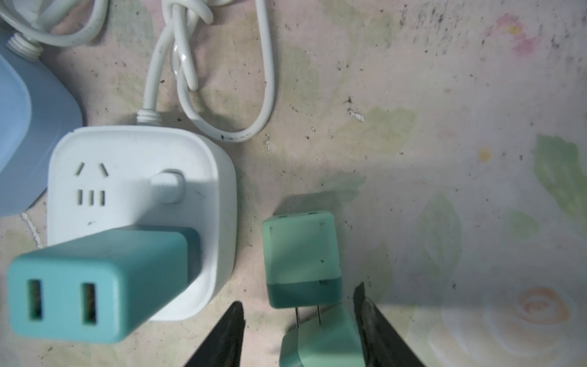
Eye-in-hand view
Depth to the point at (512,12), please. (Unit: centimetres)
12.4 centimetres
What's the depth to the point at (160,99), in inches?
5.6 inches
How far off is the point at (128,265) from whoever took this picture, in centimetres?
7.1 centimetres
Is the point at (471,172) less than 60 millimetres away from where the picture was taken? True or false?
False
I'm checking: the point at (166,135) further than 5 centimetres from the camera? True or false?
True
